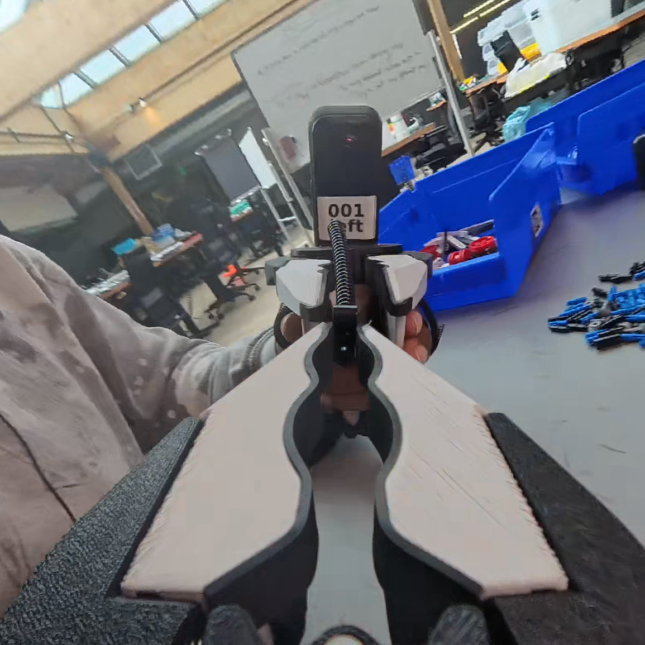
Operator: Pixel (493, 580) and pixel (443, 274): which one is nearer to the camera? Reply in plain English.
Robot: Looking at pixel (493, 580) and pixel (443, 274), the camera sits closer to pixel (493, 580).
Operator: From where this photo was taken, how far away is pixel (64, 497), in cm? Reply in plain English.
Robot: From the viewpoint of this photo, pixel (64, 497) is 26.5cm away.
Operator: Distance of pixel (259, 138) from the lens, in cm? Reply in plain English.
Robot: Pixel (259, 138) is at a depth of 491.6cm.
